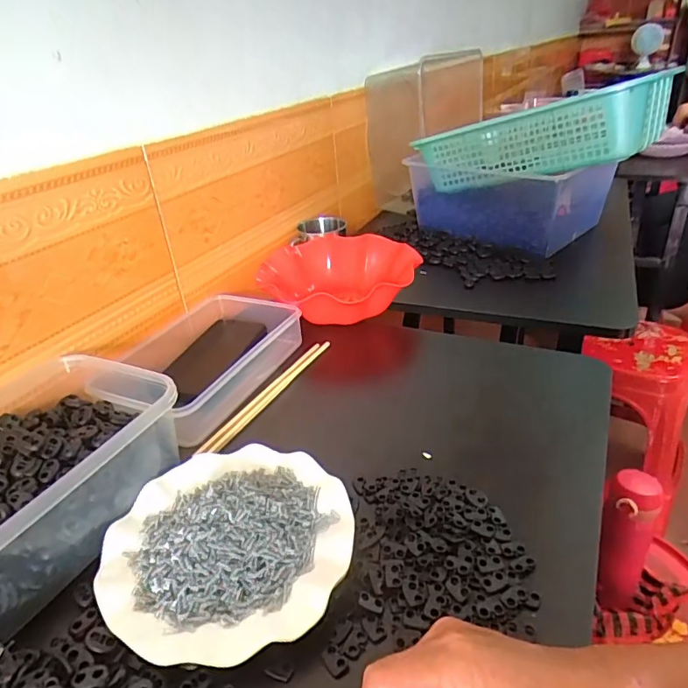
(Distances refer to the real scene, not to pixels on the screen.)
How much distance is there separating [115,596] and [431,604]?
216 mm

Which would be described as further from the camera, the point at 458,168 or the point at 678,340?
the point at 678,340

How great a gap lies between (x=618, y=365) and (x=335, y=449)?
2.901 ft

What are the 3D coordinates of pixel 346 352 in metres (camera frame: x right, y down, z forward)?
(0.003, 0.011, 0.662)

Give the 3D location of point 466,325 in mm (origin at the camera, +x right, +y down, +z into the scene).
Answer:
(174, -27, 728)

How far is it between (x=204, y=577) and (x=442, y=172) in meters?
0.75

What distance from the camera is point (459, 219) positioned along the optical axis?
904mm

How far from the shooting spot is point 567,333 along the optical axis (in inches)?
26.59

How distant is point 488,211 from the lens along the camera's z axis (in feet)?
2.81

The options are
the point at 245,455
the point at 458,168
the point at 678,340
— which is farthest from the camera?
the point at 678,340

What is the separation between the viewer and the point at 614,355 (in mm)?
1148

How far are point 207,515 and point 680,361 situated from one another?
1.11m

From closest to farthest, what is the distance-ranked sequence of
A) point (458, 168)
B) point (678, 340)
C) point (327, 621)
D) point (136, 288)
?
point (327, 621) → point (136, 288) → point (458, 168) → point (678, 340)

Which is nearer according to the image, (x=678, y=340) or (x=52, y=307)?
(x=52, y=307)

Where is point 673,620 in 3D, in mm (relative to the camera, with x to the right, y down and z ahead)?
(453, 380, 707)

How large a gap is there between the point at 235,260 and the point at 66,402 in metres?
0.33

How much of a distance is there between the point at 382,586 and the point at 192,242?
494mm

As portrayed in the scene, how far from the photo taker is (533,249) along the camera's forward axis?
2.747 feet

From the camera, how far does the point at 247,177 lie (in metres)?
0.76

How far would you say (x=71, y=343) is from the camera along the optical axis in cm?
53.1

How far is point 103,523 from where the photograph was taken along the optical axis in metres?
0.40

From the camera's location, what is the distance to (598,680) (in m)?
0.26

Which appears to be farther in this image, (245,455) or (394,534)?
(245,455)
